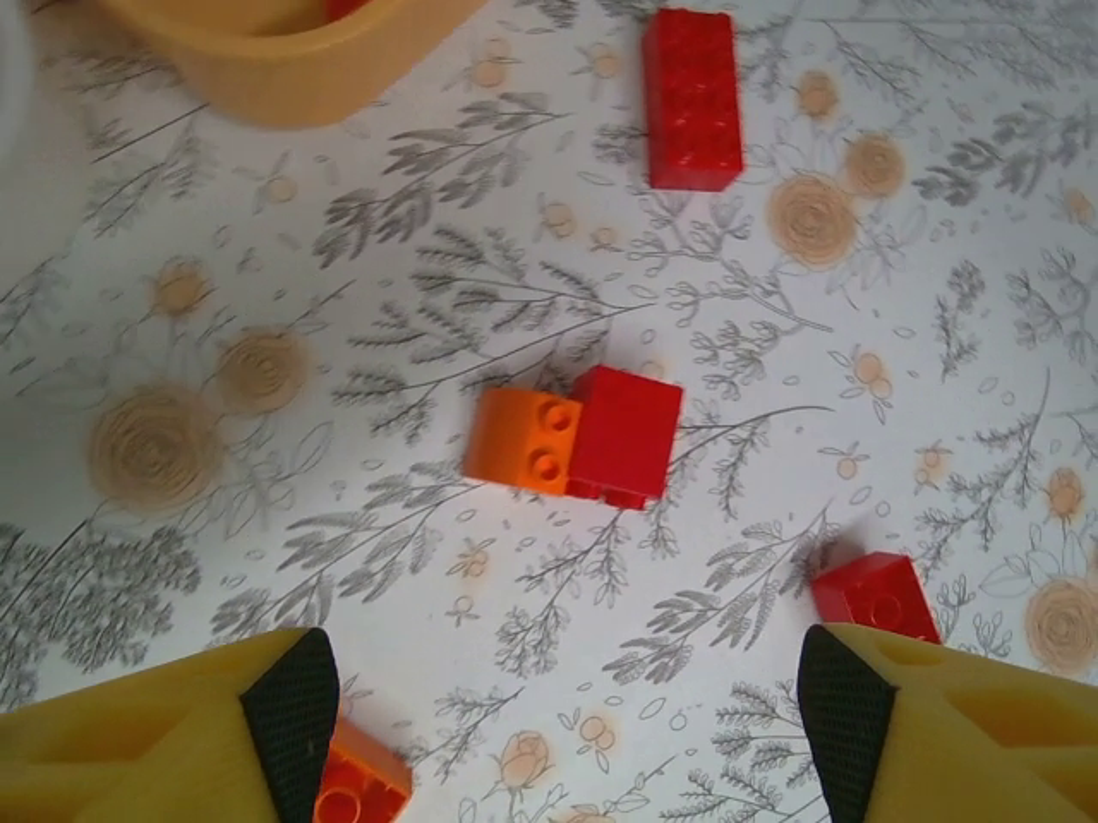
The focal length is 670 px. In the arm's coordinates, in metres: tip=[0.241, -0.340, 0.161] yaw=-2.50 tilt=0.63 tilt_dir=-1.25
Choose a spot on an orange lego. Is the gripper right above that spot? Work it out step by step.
Orange lego: pixel (524, 429)
Going straight down, the gripper lands at: (473, 569)
Gap right in the picture ≈ 0.013 m
Gap up in the picture ≈ 0.046 m
Picture right, in the arm's axes = (cos(yaw), sin(yaw)) = (cos(-2.50), sin(-2.50)) = (-0.801, -0.598)
Picture up, in the arm's axes = (-sin(yaw), cos(yaw)) = (0.598, -0.801)
Move = gap right · picture right + gap up · picture up = 0.013 · (-0.801, -0.598) + 0.046 · (0.598, -0.801) = (0.017, -0.045) m
Target = tip + move = (0.241, -0.340) + (0.017, -0.045) = (0.258, -0.385) m
Distance to move = √(0.017² + (-0.045)²) = 0.048 m
Lined up (within 0.02 m)? 0.048 ≥ 0.02, so no
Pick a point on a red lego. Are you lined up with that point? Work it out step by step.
Red lego: pixel (692, 98)
Going straight down, the gripper lands at: (473, 569)
Gap right in the picture ≈ 0.078 m
Gap up in the picture ≈ 0.171 m
Picture right, in the arm's axes = (cos(yaw), sin(yaw)) = (cos(-2.50), sin(-2.50)) = (-0.801, -0.598)
Picture up, in the arm's axes = (-sin(yaw), cos(yaw)) = (0.598, -0.801)
Move = gap right · picture right + gap up · picture up = 0.078 · (-0.801, -0.598) + 0.171 · (0.598, -0.801) = (0.040, -0.184) m
Target = tip + move = (0.241, -0.340) + (0.040, -0.184) = (0.281, -0.524) m
Distance to move = √(0.040² + (-0.184)²) = 0.188 m
Lined up (within 0.02 m)? 0.188 ≥ 0.02, so no
